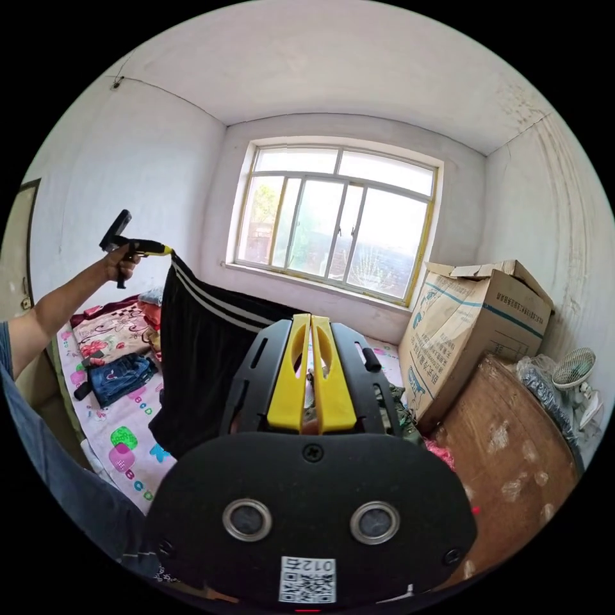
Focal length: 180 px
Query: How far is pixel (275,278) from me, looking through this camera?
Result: 2.658m.
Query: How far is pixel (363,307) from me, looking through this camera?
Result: 2.388m.
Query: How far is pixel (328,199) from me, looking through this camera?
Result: 2.288m.
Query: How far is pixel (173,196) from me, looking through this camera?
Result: 1.786m.
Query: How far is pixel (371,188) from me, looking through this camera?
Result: 2.062m.
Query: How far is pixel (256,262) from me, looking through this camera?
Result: 2.912m.
